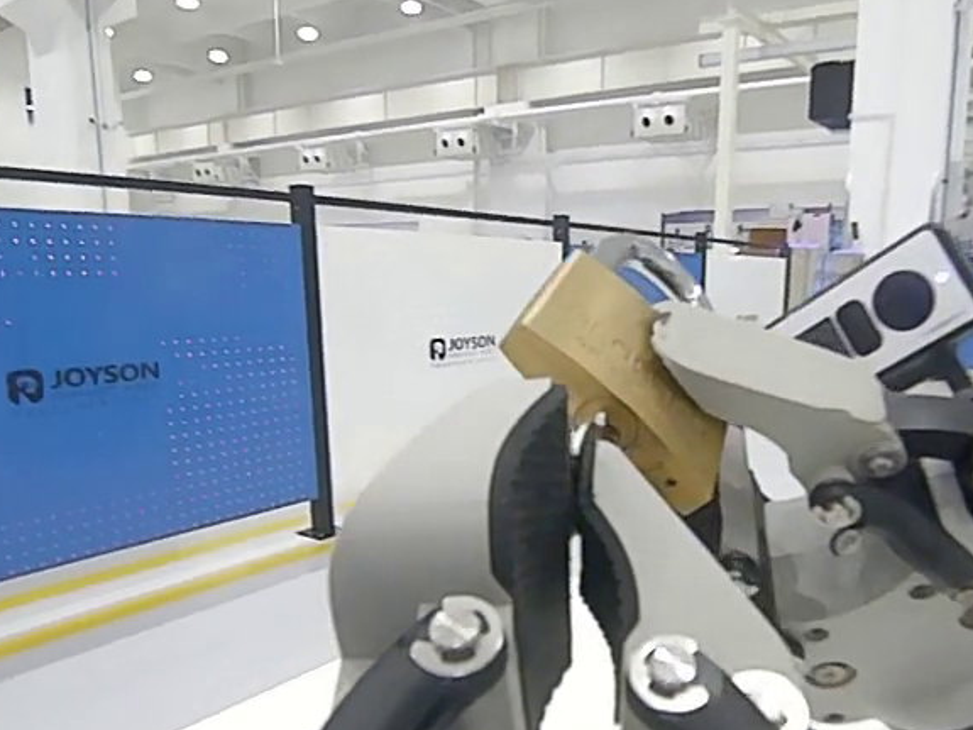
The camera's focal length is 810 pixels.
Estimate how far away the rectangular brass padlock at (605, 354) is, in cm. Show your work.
Actual span ≈ 4.5 cm
Edges: (537, 293), (720, 456)
Span in pixels = √((720 − 537)² + (456 − 293)²) = 245 px
Depth = focal length × actual span / span in pixels = 810 × 4.5 / 245 = 14.9 cm
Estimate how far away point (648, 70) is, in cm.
616.1
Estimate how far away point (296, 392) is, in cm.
267.2
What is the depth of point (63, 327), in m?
2.04
